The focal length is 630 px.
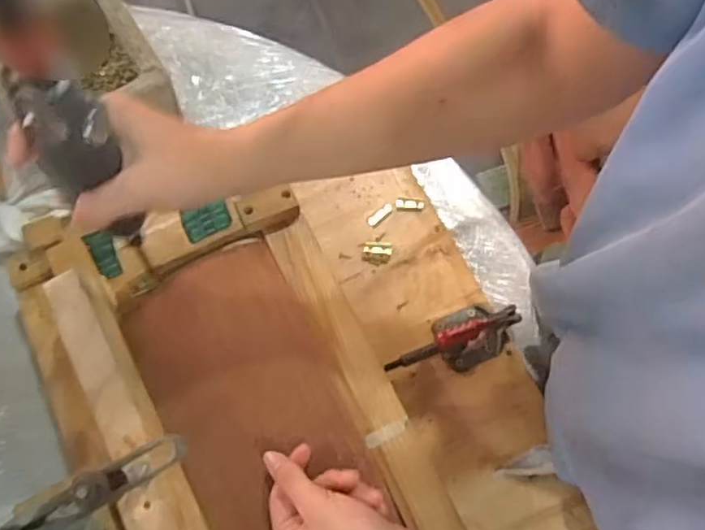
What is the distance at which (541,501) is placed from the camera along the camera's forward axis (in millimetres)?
587

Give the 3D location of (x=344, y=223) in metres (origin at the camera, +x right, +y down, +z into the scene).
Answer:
(-0.008, -0.043, 0.671)

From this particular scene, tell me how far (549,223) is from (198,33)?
91.3 cm

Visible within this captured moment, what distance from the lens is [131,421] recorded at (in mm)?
488

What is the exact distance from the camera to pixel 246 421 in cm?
51.8

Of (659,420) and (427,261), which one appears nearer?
(659,420)

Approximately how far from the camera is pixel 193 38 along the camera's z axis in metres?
0.765

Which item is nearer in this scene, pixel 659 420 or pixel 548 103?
pixel 659 420

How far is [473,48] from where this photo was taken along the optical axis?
0.397m

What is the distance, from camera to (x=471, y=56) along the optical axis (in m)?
0.398

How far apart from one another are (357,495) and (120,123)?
0.325 m

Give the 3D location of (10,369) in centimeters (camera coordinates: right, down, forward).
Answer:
(-34.2, 10.4, 61.5)

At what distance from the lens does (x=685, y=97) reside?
27.3 centimetres

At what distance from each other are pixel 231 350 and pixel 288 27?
4.354 ft

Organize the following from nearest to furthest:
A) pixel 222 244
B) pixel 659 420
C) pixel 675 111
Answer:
pixel 675 111 < pixel 659 420 < pixel 222 244

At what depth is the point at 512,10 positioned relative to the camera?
0.391m

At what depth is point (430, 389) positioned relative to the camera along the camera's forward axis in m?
0.619

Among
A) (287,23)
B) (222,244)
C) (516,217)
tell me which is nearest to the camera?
(222,244)

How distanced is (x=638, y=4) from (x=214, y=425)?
17.83 inches

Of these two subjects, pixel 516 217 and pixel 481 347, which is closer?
pixel 481 347

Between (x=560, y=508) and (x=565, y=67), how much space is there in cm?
40.5

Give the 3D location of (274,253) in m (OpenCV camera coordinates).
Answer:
(-0.077, -0.011, 0.612)

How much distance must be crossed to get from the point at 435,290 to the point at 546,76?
301 millimetres
